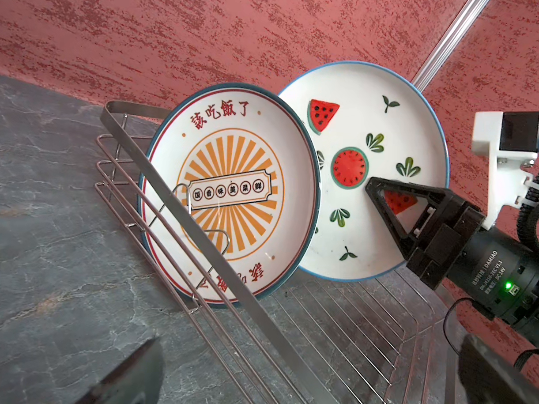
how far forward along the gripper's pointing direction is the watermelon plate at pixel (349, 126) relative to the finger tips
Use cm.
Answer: 24 centimetres
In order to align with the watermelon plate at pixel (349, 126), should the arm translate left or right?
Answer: right
